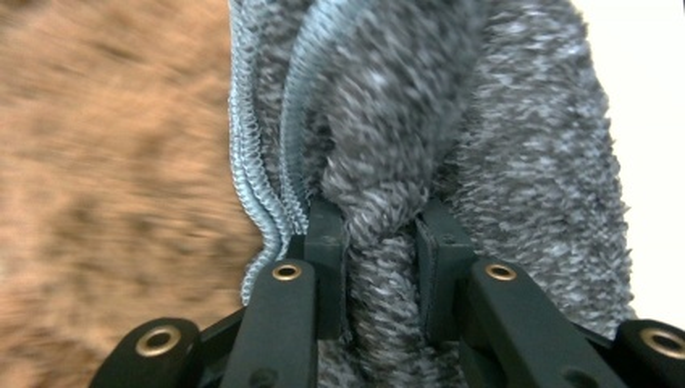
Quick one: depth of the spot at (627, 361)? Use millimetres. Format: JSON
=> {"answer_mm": 58}
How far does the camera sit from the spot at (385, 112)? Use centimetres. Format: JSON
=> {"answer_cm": 8.1}
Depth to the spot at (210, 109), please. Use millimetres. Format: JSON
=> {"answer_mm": 156}
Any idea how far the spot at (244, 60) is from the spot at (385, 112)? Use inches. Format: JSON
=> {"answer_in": 1.7}
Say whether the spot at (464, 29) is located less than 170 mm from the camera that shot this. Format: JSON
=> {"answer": true}
